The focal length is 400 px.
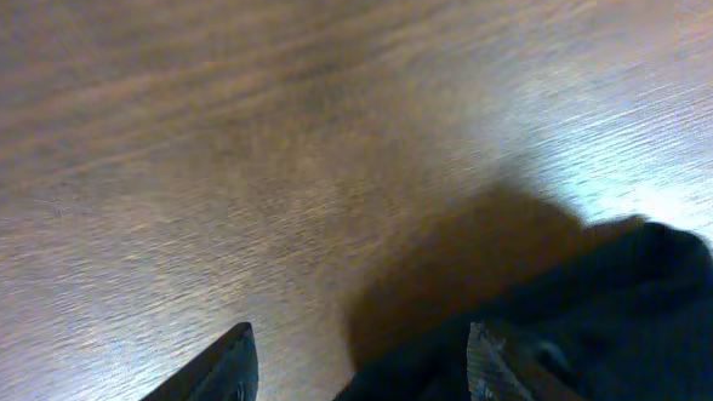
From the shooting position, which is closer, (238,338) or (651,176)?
(238,338)

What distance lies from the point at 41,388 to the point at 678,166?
10.99 inches

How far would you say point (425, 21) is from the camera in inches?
5.58

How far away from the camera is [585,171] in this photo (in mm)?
170

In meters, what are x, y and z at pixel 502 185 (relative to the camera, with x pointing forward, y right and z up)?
(0.163, 0.061, 0.006)

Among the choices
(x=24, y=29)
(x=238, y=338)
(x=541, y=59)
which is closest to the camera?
(x=238, y=338)

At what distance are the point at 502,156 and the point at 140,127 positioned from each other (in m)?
0.13

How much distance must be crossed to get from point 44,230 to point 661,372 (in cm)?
21.2

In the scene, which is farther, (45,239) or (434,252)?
(434,252)

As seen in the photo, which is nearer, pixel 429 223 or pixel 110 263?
pixel 110 263

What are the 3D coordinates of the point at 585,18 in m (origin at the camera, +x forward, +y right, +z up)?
(0.155, 0.092, 0.073)

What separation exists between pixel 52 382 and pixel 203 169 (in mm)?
94

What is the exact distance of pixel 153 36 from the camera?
0.12 m

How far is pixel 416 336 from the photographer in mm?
168

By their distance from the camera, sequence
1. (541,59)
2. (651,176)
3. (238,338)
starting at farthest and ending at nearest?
(651,176) > (541,59) > (238,338)

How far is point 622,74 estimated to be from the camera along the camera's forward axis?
6.46 inches

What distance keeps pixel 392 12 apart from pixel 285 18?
3.7 centimetres

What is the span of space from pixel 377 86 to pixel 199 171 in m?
0.07

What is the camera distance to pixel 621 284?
17.0 cm

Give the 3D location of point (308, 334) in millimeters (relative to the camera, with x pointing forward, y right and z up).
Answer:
(158, -19, -54)

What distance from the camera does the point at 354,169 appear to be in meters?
0.15

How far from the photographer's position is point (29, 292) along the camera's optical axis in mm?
133

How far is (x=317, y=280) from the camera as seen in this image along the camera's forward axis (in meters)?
0.15
